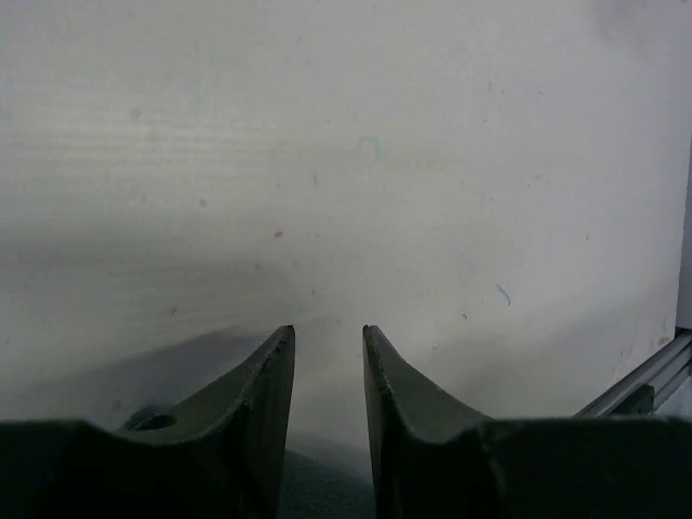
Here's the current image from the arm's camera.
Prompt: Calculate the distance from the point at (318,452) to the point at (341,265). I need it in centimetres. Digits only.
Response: 8.9

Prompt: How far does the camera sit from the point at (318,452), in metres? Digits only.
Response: 0.198

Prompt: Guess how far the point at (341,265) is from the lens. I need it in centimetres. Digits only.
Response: 19.6

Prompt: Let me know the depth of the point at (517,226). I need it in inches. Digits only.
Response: 11.5

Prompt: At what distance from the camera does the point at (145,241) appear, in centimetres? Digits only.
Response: 14.2

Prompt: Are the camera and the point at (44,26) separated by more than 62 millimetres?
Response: yes

